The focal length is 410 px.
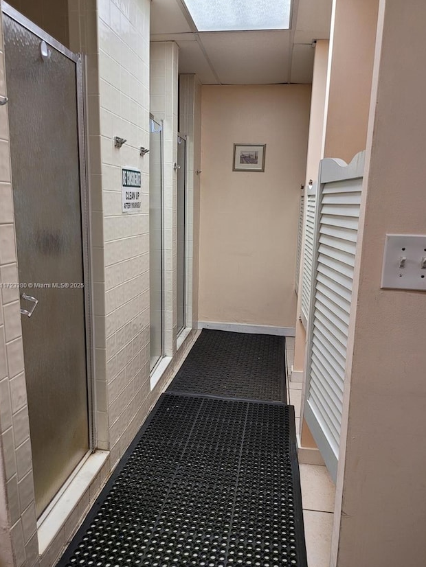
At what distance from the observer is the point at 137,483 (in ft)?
6.28

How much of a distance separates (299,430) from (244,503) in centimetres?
56

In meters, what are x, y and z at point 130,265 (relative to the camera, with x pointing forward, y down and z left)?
(2.18, -0.10, 0.43)

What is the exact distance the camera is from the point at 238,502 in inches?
71.3

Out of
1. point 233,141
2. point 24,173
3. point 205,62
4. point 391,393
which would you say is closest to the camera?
point 391,393

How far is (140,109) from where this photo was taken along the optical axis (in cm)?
222

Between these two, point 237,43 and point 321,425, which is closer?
point 321,425

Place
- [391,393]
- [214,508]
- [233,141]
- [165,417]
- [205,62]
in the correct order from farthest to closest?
[233,141], [205,62], [165,417], [214,508], [391,393]

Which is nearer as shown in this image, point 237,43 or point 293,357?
point 237,43

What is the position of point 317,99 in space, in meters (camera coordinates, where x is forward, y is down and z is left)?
(2.77, -1.23, -0.70)

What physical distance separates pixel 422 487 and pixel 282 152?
3.34 meters

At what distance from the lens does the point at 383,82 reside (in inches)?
35.9

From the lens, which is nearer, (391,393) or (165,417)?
(391,393)

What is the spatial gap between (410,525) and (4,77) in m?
1.62

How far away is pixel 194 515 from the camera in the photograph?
1.73 meters

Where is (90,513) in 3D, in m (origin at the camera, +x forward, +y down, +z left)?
(1.72, 0.97, 0.51)

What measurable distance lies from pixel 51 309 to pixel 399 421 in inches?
49.5

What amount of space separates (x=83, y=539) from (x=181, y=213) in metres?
2.58

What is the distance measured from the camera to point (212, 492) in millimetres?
1872

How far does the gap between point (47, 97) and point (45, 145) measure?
17 centimetres

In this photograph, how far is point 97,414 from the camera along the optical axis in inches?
76.8

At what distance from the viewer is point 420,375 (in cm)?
100

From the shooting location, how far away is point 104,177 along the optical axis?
71.6 inches
